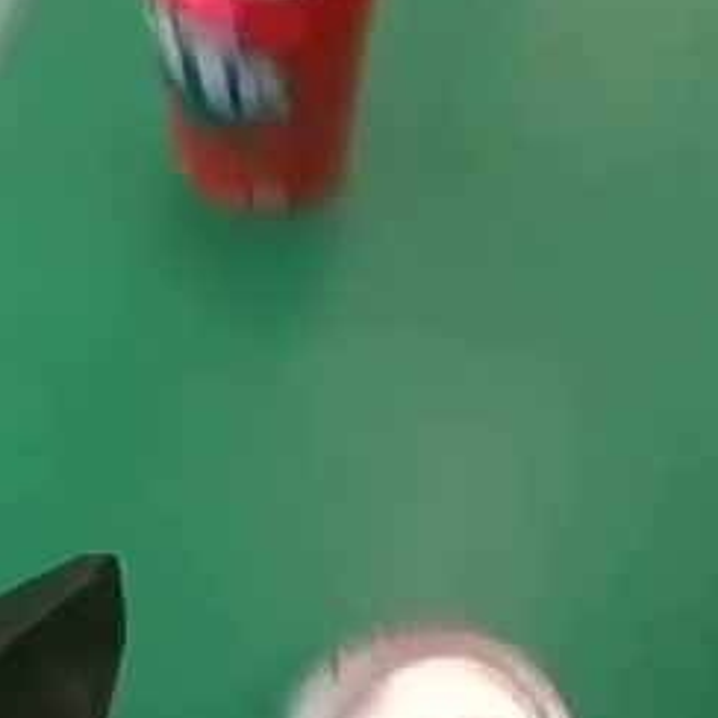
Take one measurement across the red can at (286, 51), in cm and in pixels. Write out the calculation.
Physical size: about 5.4 cm
Endpoints: (160, 51), (363, 51)
Apparent size = 363 - 160 = 203 px
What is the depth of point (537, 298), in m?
0.350
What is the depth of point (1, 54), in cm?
34.7
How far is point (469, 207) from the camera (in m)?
0.355
